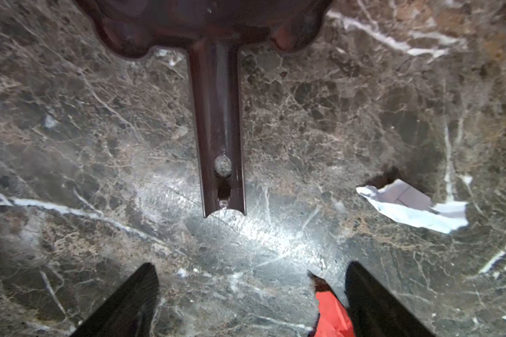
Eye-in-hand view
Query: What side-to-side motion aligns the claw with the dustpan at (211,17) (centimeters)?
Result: 2.0 cm left.
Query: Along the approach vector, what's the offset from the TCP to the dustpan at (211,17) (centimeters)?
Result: About 9.1 cm.
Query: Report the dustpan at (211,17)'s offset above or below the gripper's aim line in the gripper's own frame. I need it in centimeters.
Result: 8.9 cm up.
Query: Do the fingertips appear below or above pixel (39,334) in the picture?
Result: Above.
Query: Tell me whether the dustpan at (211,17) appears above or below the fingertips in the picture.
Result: Above.
